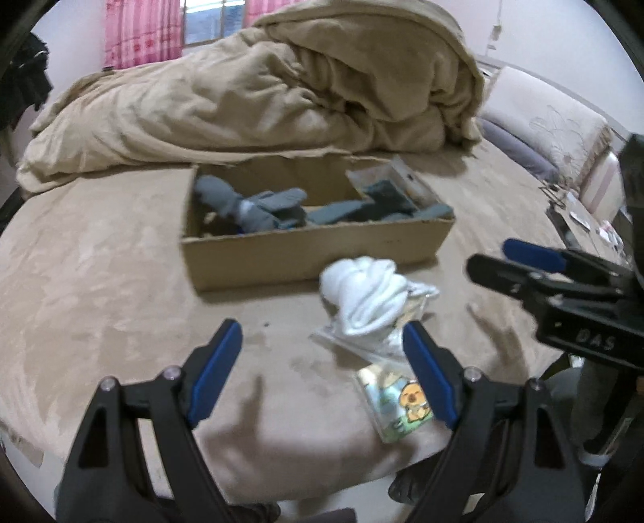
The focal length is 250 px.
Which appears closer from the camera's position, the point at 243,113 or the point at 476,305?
the point at 476,305

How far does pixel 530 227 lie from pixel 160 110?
2.471 feet

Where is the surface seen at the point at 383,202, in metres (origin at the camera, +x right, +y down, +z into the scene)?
(0.059, -0.055, 0.222)

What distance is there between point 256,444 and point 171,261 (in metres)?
0.19

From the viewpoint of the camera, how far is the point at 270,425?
0.474 ft

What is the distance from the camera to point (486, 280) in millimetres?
121

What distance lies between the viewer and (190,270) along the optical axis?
17.5 centimetres

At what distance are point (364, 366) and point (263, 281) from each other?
0.11 m

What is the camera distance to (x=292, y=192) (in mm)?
243

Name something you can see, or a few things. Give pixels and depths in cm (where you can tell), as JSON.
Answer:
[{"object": "rumpled beige duvet", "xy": [258, 85], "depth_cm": 31.1}, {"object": "cartoon-printed packet", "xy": [399, 402], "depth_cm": 15.1}, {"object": "pillow", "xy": [556, 125]}, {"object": "clear packet", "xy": [399, 177]}, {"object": "shallow cardboard box", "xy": [306, 252], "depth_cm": 19.3}, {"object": "clear plastic bag", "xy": [362, 342]}]

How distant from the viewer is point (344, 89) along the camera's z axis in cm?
35.8

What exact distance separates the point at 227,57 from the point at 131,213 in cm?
31.4

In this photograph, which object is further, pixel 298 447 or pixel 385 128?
pixel 385 128

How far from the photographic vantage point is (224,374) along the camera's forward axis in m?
0.09

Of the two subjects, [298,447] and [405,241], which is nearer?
[298,447]

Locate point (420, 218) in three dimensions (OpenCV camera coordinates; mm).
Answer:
(95, -40, 219)

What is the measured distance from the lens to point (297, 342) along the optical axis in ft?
0.62

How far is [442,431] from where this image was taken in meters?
0.15
